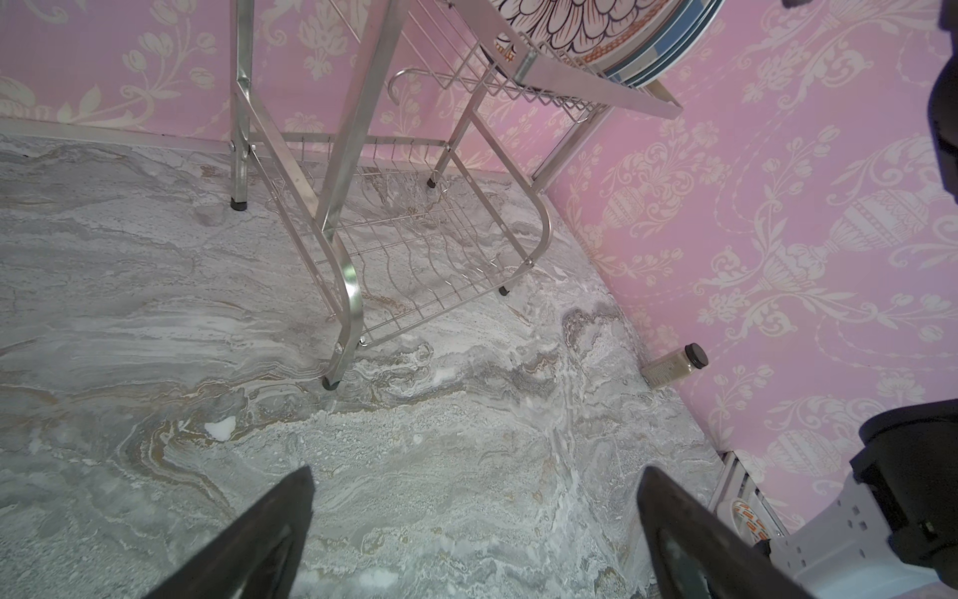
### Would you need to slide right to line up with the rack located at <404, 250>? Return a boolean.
false

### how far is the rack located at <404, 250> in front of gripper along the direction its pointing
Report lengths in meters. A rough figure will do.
0.41

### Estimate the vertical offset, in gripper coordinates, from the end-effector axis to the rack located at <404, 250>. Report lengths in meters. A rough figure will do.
0.08 down

